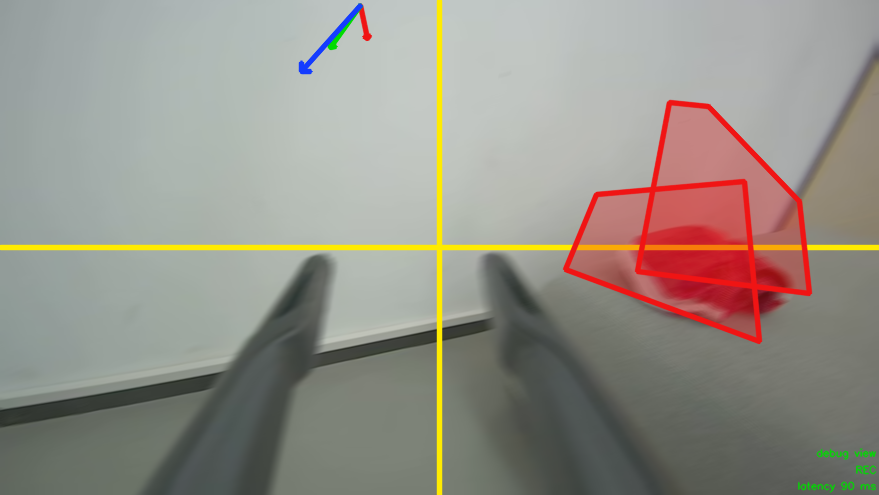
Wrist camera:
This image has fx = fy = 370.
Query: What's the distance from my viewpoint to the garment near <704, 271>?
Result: Approximately 46.2 cm.
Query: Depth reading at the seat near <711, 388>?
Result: I'd estimate 40.7 cm.
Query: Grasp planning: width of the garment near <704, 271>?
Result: Roughly 11.2 cm.
